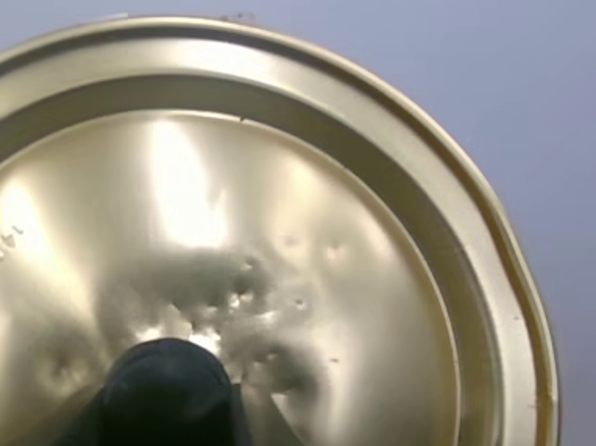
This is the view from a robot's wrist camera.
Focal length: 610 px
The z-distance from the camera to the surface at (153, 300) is 5 inches.
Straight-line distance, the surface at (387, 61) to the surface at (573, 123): 5 inches.
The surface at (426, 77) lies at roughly 13 inches from the camera.
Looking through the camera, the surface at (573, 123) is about 14 inches away.
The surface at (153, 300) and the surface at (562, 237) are 12 inches apart.
